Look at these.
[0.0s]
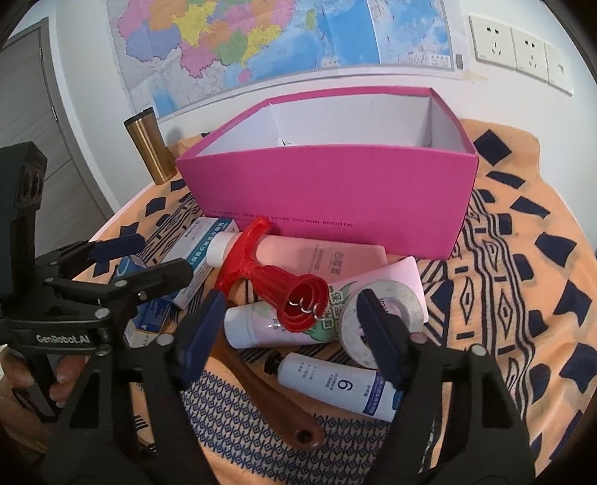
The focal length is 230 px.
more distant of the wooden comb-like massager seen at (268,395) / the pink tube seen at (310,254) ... the pink tube
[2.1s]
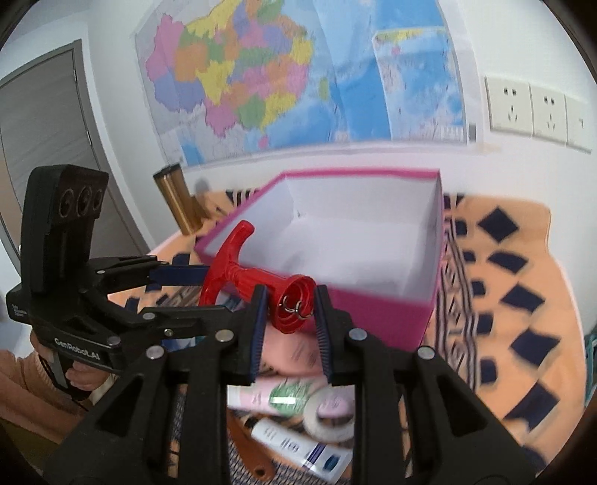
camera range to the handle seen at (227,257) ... 18 cm
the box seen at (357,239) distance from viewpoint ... 38 cm
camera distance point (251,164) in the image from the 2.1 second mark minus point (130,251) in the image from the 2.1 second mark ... -75 cm
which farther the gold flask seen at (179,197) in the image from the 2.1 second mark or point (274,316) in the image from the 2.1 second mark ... the gold flask seen at (179,197) in the image from the 2.1 second mark
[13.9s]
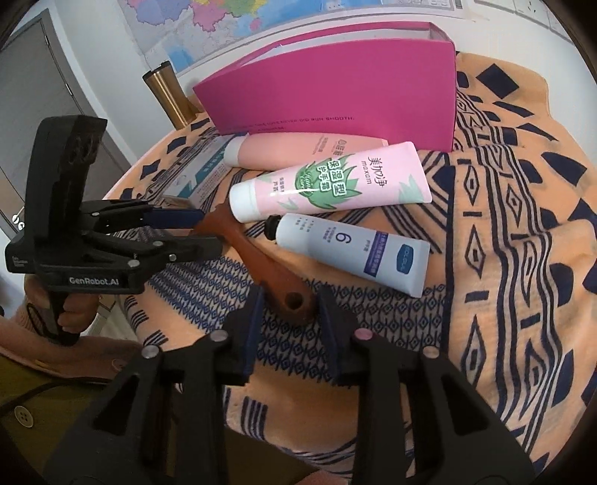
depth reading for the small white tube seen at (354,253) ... 12 cm
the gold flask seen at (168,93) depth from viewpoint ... 44 cm
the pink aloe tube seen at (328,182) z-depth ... 15 cm
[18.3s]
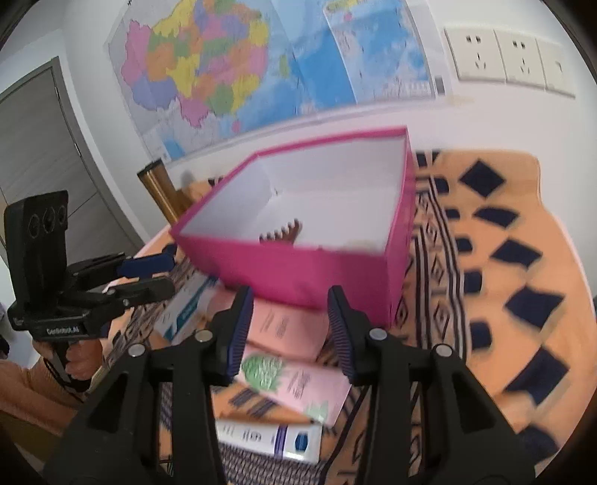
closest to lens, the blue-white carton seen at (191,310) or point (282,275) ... point (282,275)
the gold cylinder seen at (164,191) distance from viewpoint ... 55 cm
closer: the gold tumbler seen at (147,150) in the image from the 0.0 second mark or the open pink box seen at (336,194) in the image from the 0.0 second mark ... the open pink box
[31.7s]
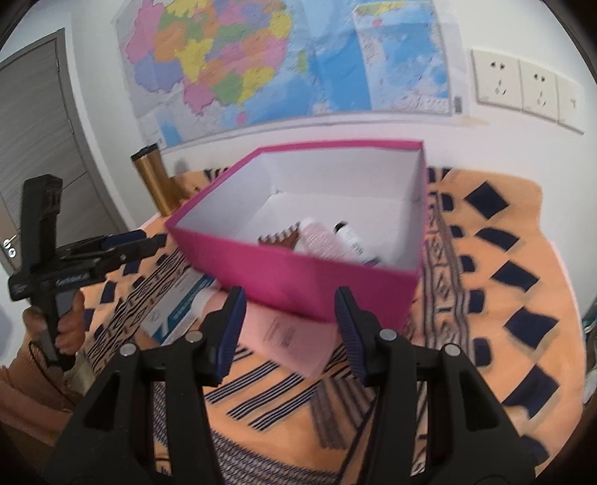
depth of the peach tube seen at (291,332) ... 21 cm
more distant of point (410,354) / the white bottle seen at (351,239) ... the white bottle seen at (351,239)
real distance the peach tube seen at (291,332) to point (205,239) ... 12 cm
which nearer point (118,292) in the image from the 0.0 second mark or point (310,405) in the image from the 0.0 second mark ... point (118,292) in the image from the 0.0 second mark
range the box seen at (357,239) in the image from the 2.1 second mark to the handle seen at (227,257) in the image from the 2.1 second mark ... 26 cm
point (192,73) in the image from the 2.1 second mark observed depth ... 46 cm
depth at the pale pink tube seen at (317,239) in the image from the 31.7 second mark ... 27 cm
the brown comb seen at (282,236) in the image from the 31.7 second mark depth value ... 34 cm
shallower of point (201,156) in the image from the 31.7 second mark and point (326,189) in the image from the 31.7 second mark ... point (326,189) in the image from the 31.7 second mark
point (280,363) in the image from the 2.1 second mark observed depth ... 22 cm
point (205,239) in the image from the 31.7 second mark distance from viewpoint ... 22 cm
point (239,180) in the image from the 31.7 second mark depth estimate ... 38 cm
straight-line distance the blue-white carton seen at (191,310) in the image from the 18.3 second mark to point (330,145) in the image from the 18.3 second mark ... 32 cm
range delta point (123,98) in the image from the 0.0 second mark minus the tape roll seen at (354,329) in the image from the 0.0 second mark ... 43 cm
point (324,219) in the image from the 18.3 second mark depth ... 36 cm
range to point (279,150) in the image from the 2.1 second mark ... 47 cm
